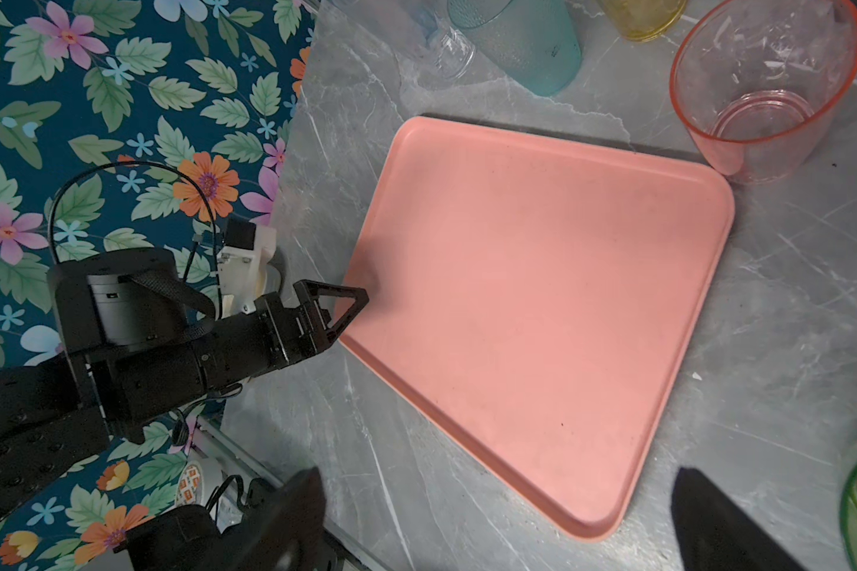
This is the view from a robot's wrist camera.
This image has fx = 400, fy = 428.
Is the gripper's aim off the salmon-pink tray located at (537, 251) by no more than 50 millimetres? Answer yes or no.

no

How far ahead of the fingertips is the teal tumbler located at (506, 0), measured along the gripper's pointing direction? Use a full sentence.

The teal tumbler located at (506, 0) lies ahead of the gripper tips, along the gripper axis, by 26.2 centimetres.

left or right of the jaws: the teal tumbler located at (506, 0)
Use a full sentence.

In this image, the teal tumbler located at (506, 0) sits on the gripper's right.

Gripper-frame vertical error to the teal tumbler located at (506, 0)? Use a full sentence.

In the tool frame, the vertical correction needed to align with the teal tumbler located at (506, 0) is 11.8 centimetres up.

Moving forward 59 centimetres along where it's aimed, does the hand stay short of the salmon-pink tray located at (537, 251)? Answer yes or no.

no

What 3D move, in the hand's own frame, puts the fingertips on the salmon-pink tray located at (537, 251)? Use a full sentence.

Using the gripper's own axes, the move from the fingertips to the salmon-pink tray located at (537, 251) is 4.4 centimetres right, 6.1 centimetres down and 26.3 centimetres forward.

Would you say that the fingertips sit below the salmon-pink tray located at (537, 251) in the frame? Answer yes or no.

Yes.

